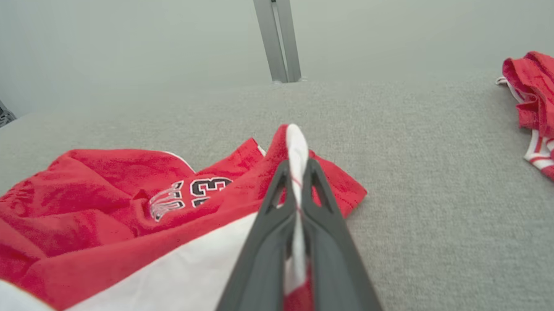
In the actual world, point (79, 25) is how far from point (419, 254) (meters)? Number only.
0.944
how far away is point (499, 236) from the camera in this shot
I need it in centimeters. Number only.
19.1
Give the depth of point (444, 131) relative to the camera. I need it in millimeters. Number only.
279
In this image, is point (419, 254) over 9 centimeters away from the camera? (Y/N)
Y.
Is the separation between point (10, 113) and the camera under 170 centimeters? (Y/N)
Y.
